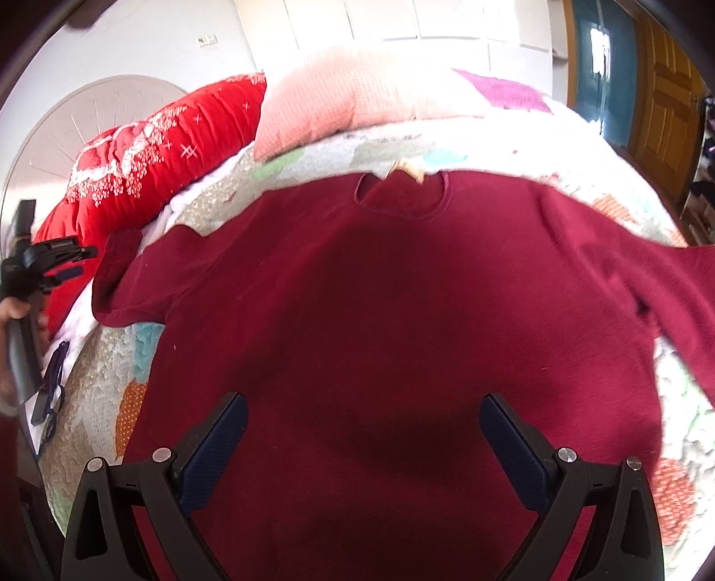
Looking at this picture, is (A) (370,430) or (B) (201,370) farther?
(B) (201,370)

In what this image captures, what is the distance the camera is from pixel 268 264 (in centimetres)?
21.6

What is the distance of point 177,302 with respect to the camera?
0.20 m

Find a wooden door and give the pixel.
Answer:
(664, 100)

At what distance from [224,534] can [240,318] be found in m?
0.14

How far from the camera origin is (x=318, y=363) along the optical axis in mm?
148

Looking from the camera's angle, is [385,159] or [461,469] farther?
[385,159]

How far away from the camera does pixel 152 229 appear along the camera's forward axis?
413 mm

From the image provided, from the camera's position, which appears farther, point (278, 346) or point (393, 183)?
point (393, 183)

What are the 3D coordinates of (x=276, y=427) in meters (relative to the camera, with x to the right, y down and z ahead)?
(-0.043, 0.070, 0.128)

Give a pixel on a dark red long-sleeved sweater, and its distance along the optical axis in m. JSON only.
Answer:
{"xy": [380, 303], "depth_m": 0.168}

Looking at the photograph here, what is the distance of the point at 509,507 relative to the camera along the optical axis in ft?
0.26

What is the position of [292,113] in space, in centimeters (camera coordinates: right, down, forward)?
(-10.0, -28.1, 36.8)

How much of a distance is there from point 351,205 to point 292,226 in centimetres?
5.6

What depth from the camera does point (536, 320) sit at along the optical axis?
0.456ft

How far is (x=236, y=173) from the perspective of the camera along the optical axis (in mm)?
430

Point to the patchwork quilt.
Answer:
[105, 389]

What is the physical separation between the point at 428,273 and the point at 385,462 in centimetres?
11.8

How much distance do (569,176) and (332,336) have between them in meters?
0.33

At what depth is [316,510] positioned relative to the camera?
0.10 m
